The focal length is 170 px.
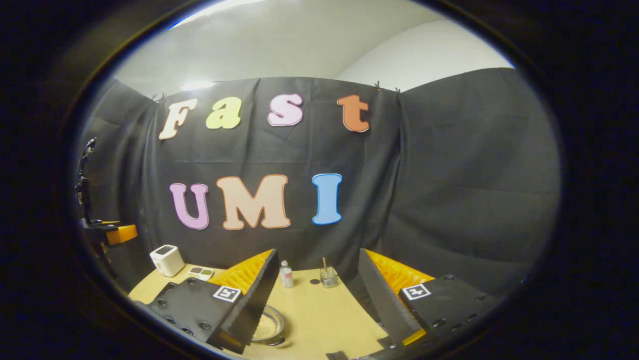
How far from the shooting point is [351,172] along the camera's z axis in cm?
96.5

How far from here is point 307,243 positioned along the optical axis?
89.7 centimetres

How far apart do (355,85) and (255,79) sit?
698mm

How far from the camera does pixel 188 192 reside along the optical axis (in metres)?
0.714

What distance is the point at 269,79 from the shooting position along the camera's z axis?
0.872 meters

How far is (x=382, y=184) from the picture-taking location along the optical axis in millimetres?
1013

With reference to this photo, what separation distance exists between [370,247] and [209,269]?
3.623 feet

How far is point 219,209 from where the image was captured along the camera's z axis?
76.3 cm

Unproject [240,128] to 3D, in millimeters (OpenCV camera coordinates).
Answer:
(-456, -342, 822)

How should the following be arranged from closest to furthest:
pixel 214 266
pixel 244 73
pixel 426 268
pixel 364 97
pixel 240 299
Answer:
pixel 240 299
pixel 426 268
pixel 214 266
pixel 364 97
pixel 244 73

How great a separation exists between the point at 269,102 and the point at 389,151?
83.4cm

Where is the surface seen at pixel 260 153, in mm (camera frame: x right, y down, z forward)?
(-320, -166, 846)

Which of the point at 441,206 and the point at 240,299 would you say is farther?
the point at 441,206

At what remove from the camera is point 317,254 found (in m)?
0.915

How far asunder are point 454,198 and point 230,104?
138.2 cm

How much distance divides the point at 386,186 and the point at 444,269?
707 millimetres

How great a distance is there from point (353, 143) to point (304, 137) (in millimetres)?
302

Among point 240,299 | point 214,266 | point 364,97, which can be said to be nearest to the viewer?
point 240,299

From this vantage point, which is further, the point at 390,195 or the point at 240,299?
the point at 390,195

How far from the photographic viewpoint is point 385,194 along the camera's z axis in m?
1.020

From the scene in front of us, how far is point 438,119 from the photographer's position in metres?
0.696

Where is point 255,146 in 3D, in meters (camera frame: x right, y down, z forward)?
(-0.352, -0.213, 0.842)

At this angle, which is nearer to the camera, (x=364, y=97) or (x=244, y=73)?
(x=364, y=97)
